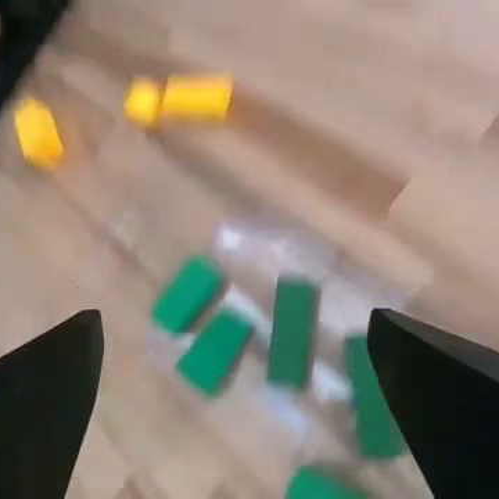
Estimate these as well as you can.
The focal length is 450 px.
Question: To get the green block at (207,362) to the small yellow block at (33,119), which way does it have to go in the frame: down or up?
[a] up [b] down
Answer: a

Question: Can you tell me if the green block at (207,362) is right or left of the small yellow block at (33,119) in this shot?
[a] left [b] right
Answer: b

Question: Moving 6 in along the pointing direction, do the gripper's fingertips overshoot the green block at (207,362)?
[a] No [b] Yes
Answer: a

